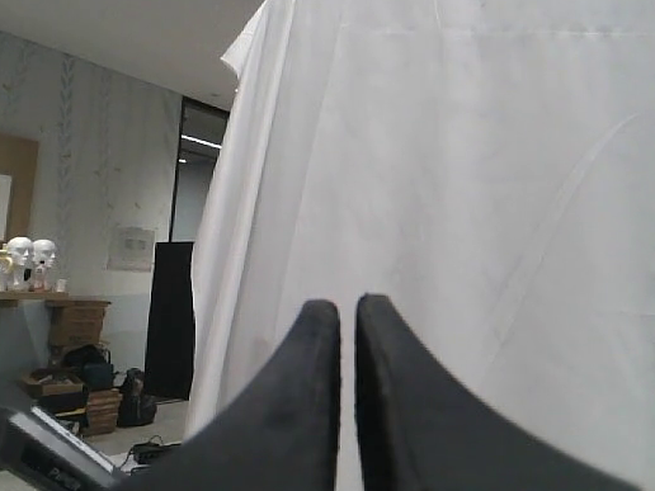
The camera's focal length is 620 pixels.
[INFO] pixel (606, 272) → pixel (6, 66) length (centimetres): 475.8
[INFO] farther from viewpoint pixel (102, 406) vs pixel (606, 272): pixel (102, 406)
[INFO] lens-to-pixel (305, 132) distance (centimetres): 102.1
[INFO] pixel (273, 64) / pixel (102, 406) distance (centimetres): 396.5
